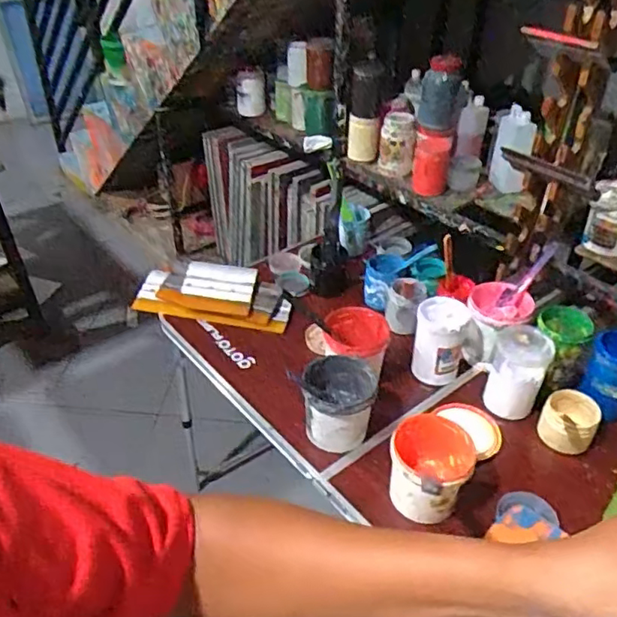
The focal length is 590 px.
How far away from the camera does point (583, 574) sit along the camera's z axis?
30.9 centimetres

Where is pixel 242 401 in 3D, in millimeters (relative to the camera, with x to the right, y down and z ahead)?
(-128, 180, 1136)

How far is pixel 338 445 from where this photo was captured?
1.026 m

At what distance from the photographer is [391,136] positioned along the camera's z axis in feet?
5.388

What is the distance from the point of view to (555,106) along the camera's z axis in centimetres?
117.4

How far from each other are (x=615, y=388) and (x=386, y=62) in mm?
1030

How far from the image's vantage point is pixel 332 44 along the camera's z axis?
1.596 m

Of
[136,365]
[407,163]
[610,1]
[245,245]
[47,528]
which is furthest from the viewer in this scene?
[245,245]

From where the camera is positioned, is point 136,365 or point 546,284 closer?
point 546,284

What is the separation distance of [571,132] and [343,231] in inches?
21.86

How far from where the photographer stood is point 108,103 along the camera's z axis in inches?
95.89

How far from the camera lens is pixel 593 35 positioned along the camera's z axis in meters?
1.075

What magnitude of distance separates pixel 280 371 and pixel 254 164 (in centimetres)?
105.4

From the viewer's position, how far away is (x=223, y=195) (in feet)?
7.282

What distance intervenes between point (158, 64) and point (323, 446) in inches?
55.74

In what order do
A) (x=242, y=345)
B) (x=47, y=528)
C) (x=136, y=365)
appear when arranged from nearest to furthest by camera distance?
(x=47, y=528), (x=242, y=345), (x=136, y=365)

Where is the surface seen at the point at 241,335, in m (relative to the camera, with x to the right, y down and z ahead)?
(-0.144, 0.059, 1.267)

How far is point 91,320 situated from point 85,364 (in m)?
0.173

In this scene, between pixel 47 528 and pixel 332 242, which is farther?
pixel 332 242

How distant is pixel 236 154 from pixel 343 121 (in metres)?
0.539

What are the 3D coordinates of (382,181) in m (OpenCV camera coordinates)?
(0.210, -0.362, 1.680)

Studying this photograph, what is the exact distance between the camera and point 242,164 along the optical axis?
6.694ft
